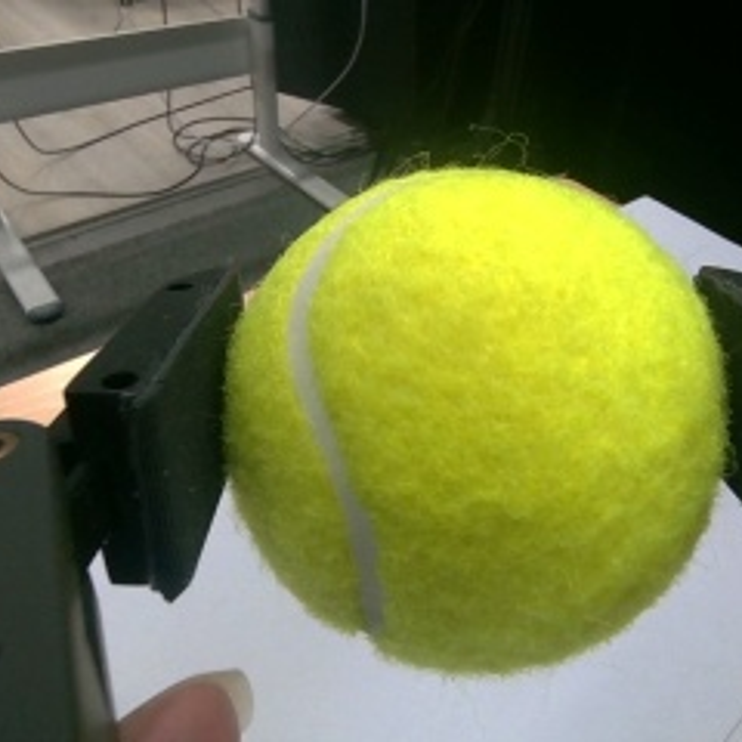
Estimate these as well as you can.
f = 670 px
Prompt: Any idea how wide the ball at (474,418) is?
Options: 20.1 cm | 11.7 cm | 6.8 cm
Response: 6.8 cm

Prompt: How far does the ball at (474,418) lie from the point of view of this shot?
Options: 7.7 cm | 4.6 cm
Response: 7.7 cm

